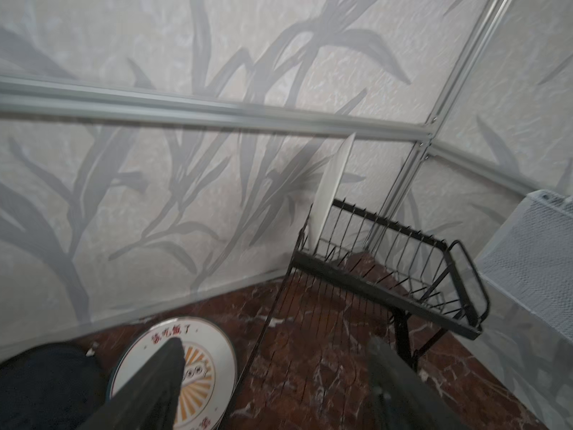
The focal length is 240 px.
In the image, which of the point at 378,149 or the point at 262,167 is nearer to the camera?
the point at 262,167

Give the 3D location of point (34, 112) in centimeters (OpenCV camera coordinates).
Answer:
(-26.5, -10.0, 24.1)

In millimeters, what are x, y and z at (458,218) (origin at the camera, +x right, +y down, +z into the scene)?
(450, 9, 658)

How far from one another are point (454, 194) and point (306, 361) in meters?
0.55

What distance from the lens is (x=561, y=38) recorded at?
1.593 ft

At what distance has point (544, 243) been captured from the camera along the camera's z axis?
51.1 cm

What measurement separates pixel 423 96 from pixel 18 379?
0.93 metres

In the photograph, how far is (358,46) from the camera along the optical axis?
0.44m

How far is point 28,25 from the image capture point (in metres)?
0.23

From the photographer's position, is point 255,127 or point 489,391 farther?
point 489,391

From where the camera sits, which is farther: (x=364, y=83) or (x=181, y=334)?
(x=364, y=83)

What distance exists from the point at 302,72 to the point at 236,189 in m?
0.23

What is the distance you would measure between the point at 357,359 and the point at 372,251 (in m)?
0.42

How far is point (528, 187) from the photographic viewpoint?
529 millimetres

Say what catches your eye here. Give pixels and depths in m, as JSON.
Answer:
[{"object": "black plate", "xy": [27, 387], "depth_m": 0.336}]

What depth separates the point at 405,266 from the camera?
797 millimetres

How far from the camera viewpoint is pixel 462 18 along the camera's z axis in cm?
53.3

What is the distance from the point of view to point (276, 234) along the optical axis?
611 millimetres
